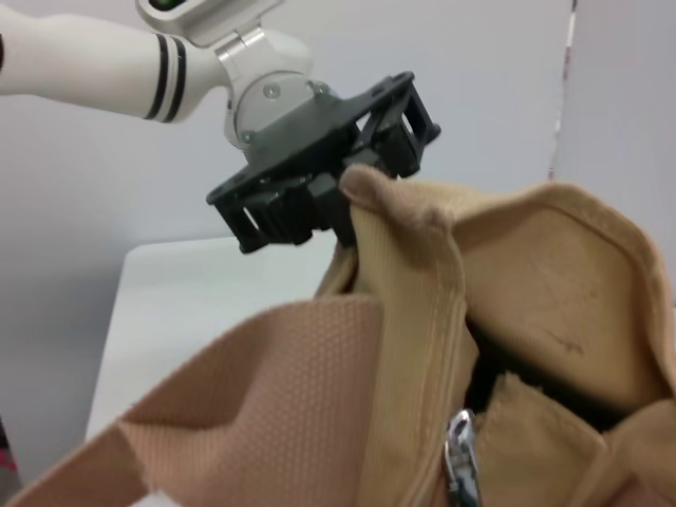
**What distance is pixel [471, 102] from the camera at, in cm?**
85.6 centimeters

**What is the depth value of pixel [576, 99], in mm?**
860 millimeters

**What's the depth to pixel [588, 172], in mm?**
860 millimeters

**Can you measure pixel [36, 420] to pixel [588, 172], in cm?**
83.9 centimeters

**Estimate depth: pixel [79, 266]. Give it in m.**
0.827 meters

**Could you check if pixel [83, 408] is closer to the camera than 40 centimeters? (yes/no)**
No

